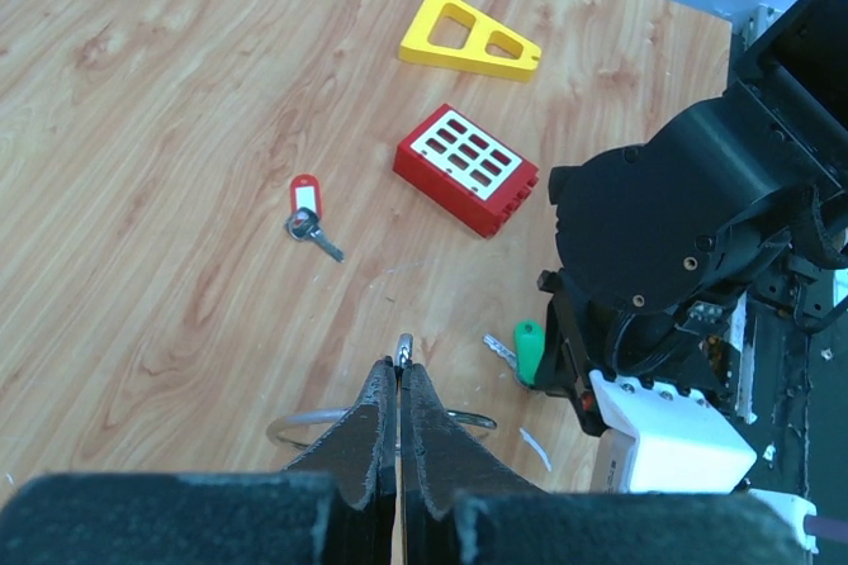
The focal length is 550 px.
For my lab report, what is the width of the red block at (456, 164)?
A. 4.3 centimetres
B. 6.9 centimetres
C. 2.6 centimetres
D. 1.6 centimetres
B
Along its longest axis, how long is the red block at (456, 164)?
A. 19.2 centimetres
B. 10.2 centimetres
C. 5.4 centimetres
B
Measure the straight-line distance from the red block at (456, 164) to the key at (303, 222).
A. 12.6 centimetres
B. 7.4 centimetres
A
